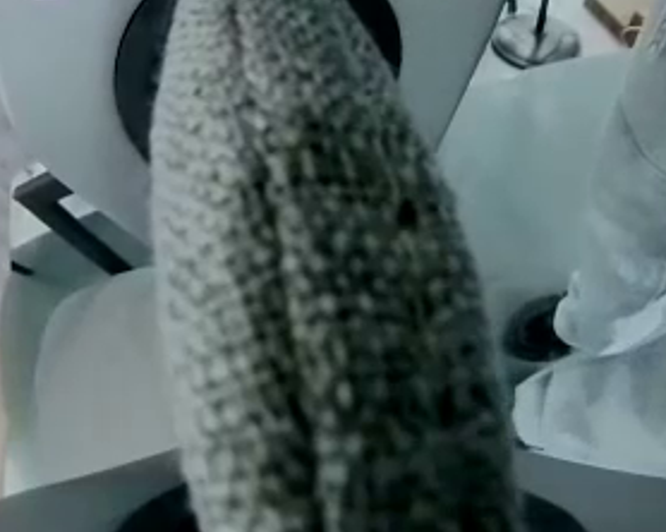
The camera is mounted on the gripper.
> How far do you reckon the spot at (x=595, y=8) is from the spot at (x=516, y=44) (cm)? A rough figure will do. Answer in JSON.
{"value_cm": 61}
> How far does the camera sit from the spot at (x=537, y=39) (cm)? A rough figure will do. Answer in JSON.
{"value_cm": 135}
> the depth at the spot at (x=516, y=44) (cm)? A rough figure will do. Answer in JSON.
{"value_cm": 137}
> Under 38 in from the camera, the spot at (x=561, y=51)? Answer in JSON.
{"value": false}
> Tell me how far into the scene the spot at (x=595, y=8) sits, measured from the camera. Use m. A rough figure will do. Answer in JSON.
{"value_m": 1.37}
